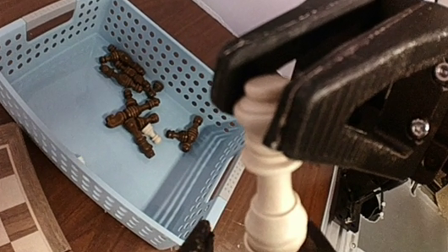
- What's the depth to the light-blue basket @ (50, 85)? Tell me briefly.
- Maybe 29.5cm.
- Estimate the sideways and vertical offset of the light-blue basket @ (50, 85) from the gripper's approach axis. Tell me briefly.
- Go 26.0cm to the left and 3.4cm down.
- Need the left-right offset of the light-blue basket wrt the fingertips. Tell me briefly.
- I'd say 26.0cm to the left.
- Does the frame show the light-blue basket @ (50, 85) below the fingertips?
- No.
